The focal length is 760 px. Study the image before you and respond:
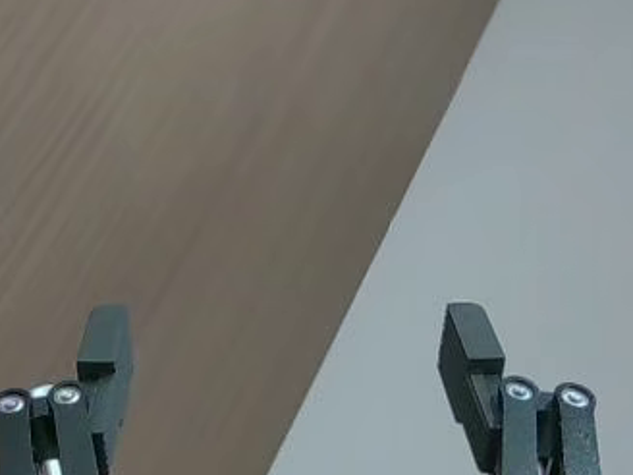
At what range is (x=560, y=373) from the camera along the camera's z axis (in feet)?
2.223

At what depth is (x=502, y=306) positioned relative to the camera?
705 mm

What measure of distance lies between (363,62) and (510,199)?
221 millimetres

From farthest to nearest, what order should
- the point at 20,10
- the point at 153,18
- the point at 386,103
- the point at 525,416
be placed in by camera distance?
the point at 386,103, the point at 153,18, the point at 20,10, the point at 525,416

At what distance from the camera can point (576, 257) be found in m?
0.700

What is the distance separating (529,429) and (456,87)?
0.685 meters

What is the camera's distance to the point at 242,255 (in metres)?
0.542

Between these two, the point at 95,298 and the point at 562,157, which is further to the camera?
the point at 562,157

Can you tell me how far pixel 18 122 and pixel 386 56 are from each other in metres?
0.368

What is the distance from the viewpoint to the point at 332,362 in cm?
73.1

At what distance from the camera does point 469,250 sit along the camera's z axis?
2.392 feet

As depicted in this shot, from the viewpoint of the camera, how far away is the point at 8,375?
0.381 m

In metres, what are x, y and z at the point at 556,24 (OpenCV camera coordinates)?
(0.239, -0.214, 0.763)

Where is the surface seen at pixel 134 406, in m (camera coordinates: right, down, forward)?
(-0.117, 0.108, 0.489)

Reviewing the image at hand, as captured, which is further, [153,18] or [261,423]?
[261,423]

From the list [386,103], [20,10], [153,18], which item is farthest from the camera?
[386,103]

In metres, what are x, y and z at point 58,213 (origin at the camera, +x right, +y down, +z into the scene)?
(-0.129, -0.012, 0.374)

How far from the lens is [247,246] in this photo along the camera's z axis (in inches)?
21.48

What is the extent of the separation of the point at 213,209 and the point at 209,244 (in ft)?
0.081

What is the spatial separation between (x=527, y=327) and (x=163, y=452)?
340 millimetres

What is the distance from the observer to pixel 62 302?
1.307ft

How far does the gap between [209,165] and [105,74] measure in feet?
0.371

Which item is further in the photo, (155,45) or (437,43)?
(437,43)
